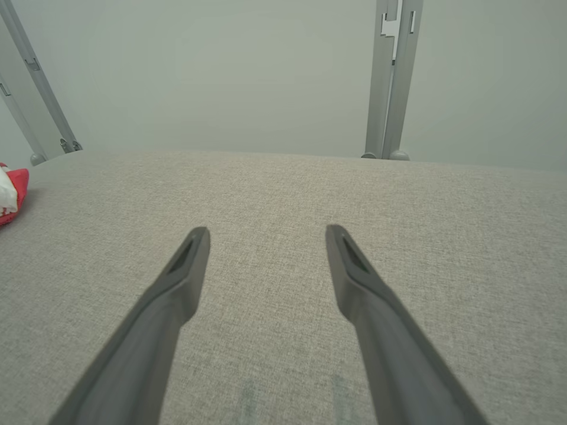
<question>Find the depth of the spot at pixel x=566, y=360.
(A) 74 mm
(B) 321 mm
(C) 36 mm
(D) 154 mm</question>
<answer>(D) 154 mm</answer>
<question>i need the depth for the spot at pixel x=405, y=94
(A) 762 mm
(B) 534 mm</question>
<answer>(B) 534 mm</answer>
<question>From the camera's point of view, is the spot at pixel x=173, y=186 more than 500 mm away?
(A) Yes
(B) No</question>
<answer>(B) No</answer>
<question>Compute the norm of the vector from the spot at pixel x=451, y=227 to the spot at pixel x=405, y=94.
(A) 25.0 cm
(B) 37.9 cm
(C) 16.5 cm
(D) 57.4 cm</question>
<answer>(B) 37.9 cm</answer>
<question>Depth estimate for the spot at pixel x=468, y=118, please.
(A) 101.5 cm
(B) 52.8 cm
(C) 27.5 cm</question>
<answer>(B) 52.8 cm</answer>
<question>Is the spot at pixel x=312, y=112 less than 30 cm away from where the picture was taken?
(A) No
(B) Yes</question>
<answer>(A) No</answer>
